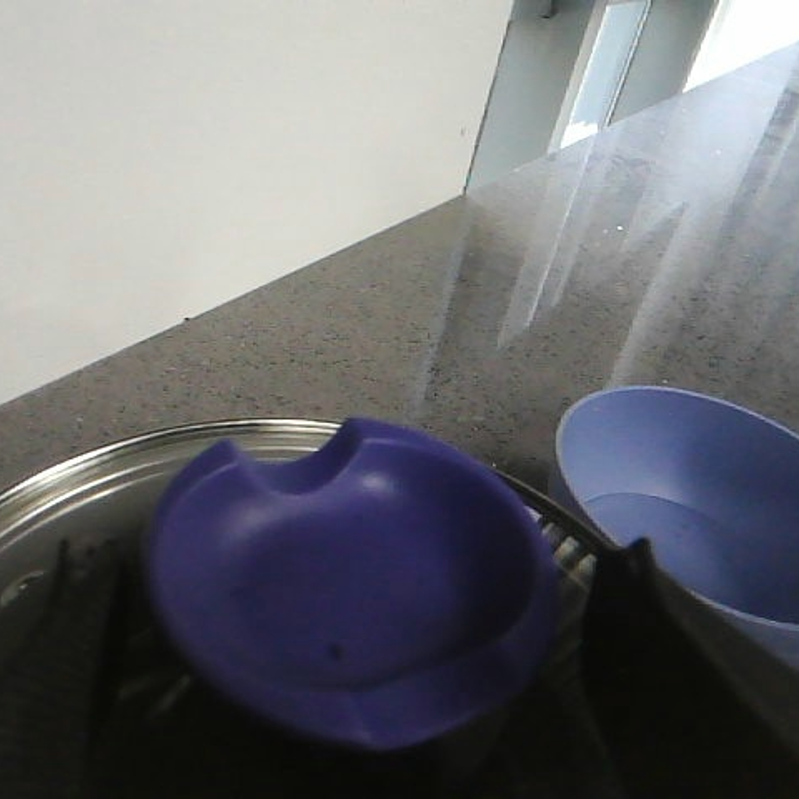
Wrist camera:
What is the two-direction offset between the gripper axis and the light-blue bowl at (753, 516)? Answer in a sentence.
In gripper coordinates, pointing the fingers straight at the light-blue bowl at (753, 516) calls for a shift of 0.199 m to the right and 0.144 m down.

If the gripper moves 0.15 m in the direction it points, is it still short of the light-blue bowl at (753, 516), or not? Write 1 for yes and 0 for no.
1

